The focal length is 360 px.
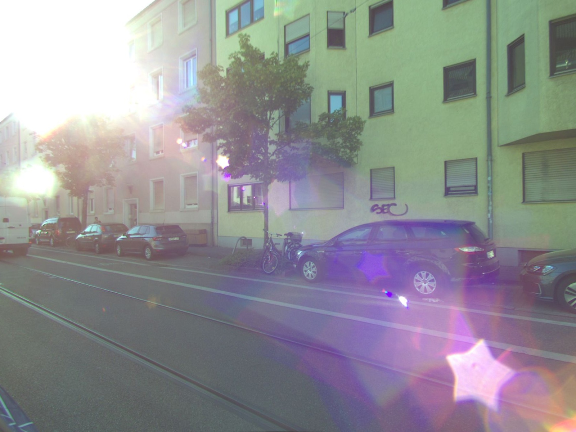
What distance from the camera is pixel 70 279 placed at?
903cm

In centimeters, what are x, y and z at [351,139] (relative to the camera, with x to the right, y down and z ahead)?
(182, -215, 1035)

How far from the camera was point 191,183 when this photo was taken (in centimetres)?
1925

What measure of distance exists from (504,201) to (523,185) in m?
0.57

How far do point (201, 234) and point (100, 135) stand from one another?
9.80 m

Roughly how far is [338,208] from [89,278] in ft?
26.8

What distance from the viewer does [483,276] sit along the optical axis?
21.6ft

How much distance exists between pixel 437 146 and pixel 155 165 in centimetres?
1623

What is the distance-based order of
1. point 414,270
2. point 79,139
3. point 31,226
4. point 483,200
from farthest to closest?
point 79,139
point 31,226
point 483,200
point 414,270

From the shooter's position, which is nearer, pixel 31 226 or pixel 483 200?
pixel 483 200

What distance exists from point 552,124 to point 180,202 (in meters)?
16.5

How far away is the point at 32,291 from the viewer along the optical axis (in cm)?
760

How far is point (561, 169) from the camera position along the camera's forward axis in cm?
898

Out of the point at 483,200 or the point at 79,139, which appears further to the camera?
the point at 79,139

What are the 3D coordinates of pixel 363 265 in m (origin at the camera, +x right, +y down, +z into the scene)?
(1.63, 1.03, 7.83)

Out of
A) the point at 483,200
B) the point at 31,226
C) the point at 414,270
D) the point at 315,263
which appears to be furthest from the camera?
the point at 31,226

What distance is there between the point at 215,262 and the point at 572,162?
10998 millimetres

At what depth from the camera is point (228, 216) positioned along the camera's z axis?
1694 cm

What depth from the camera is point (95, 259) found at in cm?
1504

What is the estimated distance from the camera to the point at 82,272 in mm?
10695

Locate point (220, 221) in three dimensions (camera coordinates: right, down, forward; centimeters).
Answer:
(-328, 24, 1733)

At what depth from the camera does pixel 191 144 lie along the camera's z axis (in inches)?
776
